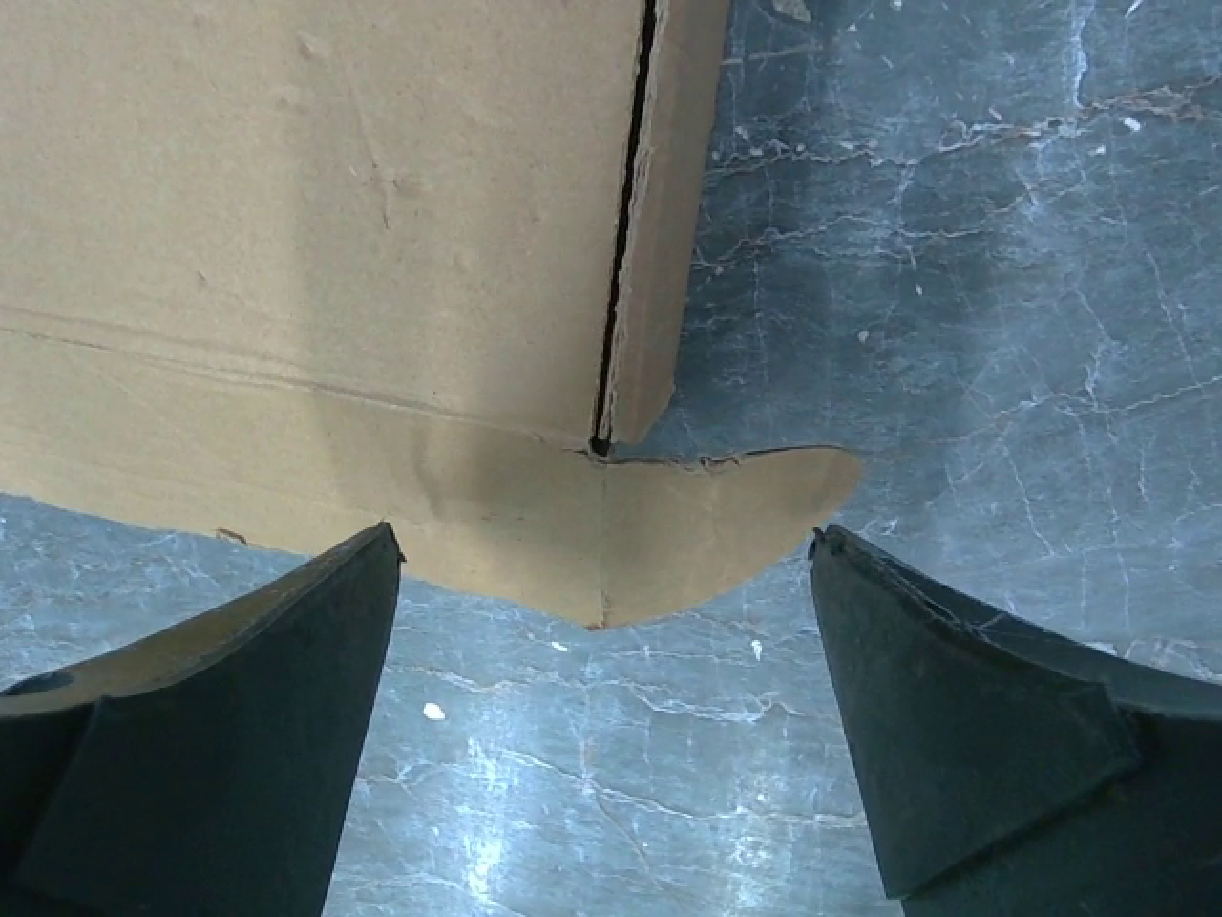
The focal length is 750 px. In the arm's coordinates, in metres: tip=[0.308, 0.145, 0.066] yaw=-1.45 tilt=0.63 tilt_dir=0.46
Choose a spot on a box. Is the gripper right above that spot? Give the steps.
Box: pixel (346, 258)
Spot straight below the gripper: (601, 545)
Gap right in the picture ≈ -0.045 m
Gap up in the picture ≈ 0.055 m
Picture right, in the arm's axes = (cos(yaw), sin(yaw)) = (cos(-1.45), sin(-1.45)) = (0.121, -0.993)
Picture up, in the arm's axes = (-sin(yaw), cos(yaw)) = (0.993, 0.121)
Move = gap right × picture right + gap up × picture up = -0.045 × (0.121, -0.993) + 0.055 × (0.993, 0.121) = (0.049, 0.051) m
Target = tip + move = (0.308, 0.145) + (0.049, 0.051) = (0.357, 0.196) m
Distance to move = √(0.049² + 0.051²) = 0.071 m
Lined up (within 0.02 m)? 0.071 ≥ 0.02, so no
